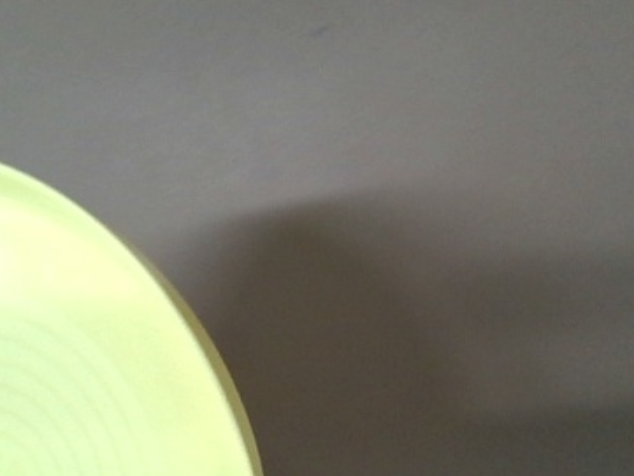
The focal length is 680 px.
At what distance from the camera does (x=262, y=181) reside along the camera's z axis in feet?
1.033

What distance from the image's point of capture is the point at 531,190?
0.285m

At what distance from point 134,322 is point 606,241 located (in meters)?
0.198

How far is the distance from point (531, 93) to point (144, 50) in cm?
17.4

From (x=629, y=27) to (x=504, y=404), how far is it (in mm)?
162

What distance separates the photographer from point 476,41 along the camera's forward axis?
28.6 centimetres

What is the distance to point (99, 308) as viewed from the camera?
173 mm

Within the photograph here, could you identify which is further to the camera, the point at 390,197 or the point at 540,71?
the point at 390,197

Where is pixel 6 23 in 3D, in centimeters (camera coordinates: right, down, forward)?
(-15.2, -10.4, 34.1)

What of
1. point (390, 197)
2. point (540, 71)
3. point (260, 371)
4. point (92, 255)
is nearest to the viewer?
point (92, 255)

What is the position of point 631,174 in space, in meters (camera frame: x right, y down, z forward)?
(0.126, -0.025, 0.274)

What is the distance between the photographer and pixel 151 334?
0.555 ft

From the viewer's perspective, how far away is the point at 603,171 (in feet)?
0.909

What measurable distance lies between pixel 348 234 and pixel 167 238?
89mm

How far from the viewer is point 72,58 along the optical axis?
334mm

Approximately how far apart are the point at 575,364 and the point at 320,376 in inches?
4.46

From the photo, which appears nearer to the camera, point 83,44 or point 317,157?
point 317,157

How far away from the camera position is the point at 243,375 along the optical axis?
12.86 inches

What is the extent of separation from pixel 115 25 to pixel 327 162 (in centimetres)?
12.0

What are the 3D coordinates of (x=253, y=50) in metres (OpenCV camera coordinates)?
(-0.028, -0.083, 0.311)

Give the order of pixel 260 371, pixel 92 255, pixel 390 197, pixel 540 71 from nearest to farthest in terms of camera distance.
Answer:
1. pixel 92 255
2. pixel 540 71
3. pixel 390 197
4. pixel 260 371

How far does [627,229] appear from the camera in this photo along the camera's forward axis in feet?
0.906

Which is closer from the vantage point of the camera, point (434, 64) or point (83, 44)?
point (434, 64)
